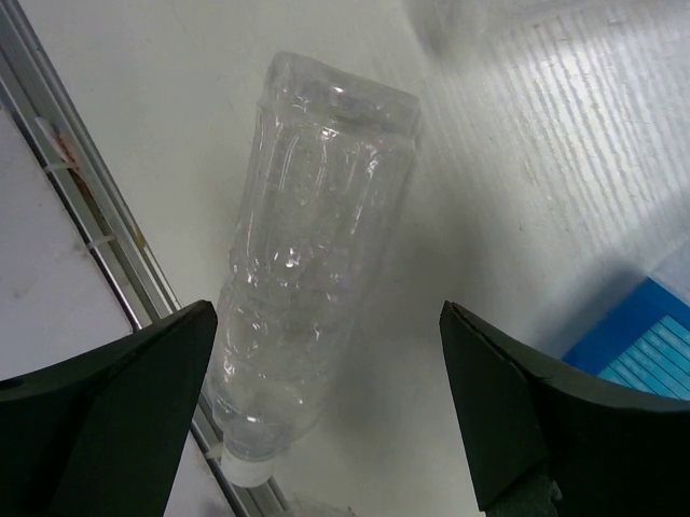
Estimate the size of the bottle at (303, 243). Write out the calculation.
True span ≈ 21.6 cm
Endpoints: (236, 484), (351, 74)
Span in the image = √((351 − 236)² + (484 − 74)²) = 426 px
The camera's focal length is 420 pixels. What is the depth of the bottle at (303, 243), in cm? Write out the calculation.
Distance from the camera = focal length × true span / span in the image = 420 × 21.6 / 426 = 21.3 cm
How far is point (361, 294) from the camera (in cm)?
21.9
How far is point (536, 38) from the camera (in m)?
0.16
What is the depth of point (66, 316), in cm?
28.9
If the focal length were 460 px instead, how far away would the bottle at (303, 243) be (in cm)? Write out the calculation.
Distance from the camera = focal length × true span / span in the image = 460 × 21.6 / 426 = 23.3 cm
